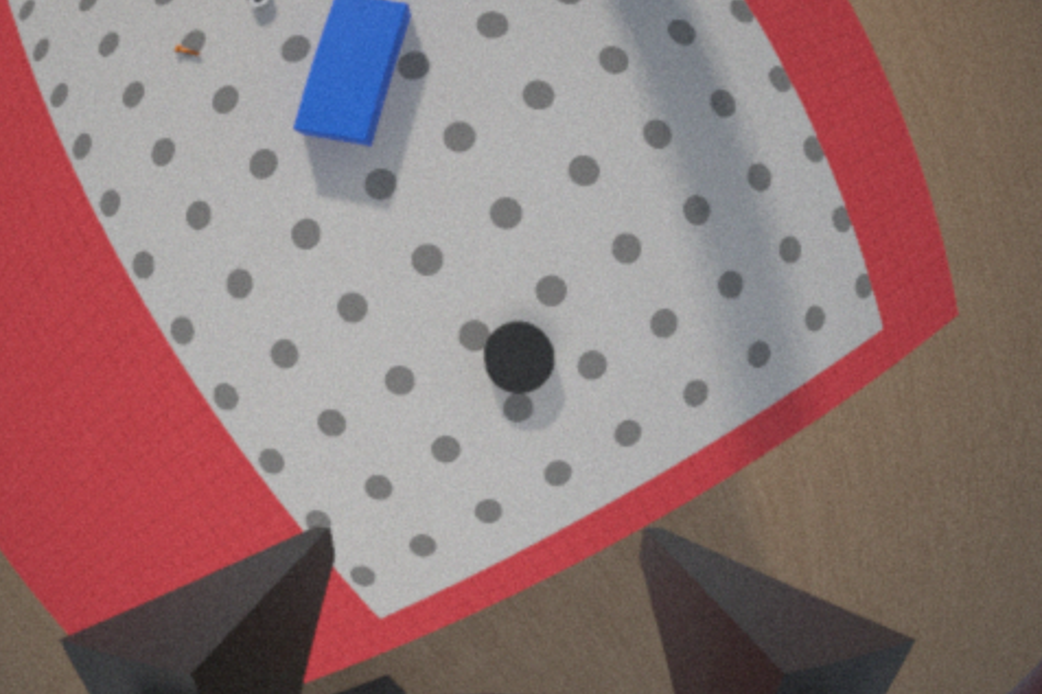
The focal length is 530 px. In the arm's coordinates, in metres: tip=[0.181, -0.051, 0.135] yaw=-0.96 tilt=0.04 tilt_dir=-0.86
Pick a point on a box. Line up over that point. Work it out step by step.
Box: pixel (353, 68)
Going straight down, the gripper lands at: (473, 349)
Gap right in the image ≈ -0.066 m
Gap up in the image ≈ 0.162 m
Image right, in the arm's axes = (cos(yaw), sin(yaw)) = (cos(-0.96), sin(-0.96)) = (0.574, -0.819)
Image up, in the arm's axes = (-sin(yaw), cos(yaw)) = (0.819, 0.574)
Move = gap right × image right + gap up × image up = -0.066 × (0.574, -0.819) + 0.162 × (0.819, 0.574) = (0.095, 0.147) m
New position = tip + move = (0.181, -0.051) + (0.095, 0.147) = (0.276, 0.096) m
Length of the move = √(0.095² + 0.147²) = 0.175 m
Lined up to begin with (within 0.02 m)? 0.175 ≥ 0.02, so no
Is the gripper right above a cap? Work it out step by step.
Cap: pixel (519, 357)
Going straight down, the gripper lands at: (473, 349)
Gap right in the image ≈ 0.026 m
Gap up in the image ≈ -0.003 m
Image right, in the arm's axes = (cos(yaw), sin(yaw)) = (cos(-0.96), sin(-0.96)) = (0.574, -0.819)
Image up, in the arm's axes = (-sin(yaw), cos(yaw)) = (0.819, 0.574)
Move = gap right × image right + gap up × image up = 0.026 × (0.574, -0.819) + (-0.003) × (0.819, 0.574) = (0.012, -0.023) m
New position = tip + move = (0.181, -0.051) + (0.012, -0.023) = (0.193, -0.074) m
Length of the move = √(0.012² + (-0.023)²) = 0.026 m
Lined up (within 0.02 m)? 0.026 ≥ 0.02, so no
